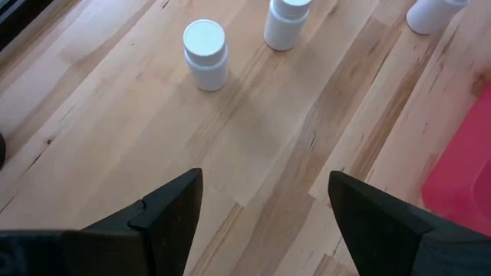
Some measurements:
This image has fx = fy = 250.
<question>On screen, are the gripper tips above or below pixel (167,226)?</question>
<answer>above</answer>
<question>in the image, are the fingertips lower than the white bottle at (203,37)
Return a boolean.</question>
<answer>true</answer>
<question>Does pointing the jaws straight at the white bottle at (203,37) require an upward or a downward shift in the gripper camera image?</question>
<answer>up</answer>
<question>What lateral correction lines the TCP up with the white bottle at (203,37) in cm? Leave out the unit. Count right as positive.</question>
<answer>-4.7</answer>
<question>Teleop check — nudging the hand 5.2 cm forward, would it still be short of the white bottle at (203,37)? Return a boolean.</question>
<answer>true</answer>
